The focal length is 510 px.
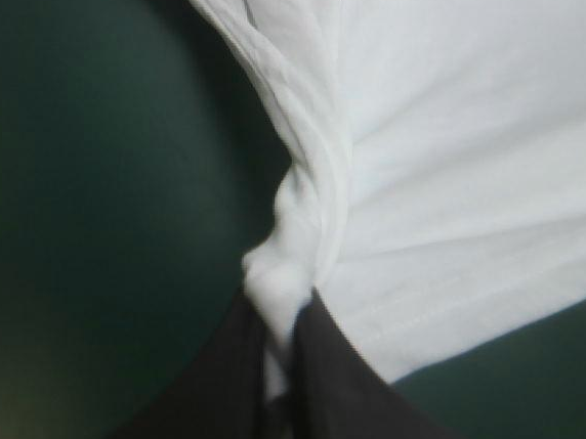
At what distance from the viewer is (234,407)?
7.1cm

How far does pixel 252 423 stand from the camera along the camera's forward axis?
7.3cm

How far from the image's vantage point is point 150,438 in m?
0.06

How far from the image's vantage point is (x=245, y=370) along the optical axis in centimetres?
8.2

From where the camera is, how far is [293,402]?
0.10m

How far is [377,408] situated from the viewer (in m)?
0.07

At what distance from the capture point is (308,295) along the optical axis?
110 millimetres

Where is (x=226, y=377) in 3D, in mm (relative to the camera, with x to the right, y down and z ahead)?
(-10, 24, 80)

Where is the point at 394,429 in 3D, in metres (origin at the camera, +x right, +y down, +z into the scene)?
(0.013, 0.026, 0.067)

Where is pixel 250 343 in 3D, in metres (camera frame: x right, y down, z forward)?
(-0.007, 0.022, 0.090)

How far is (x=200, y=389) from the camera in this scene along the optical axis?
0.08 meters

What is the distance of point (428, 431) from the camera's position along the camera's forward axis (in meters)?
0.07
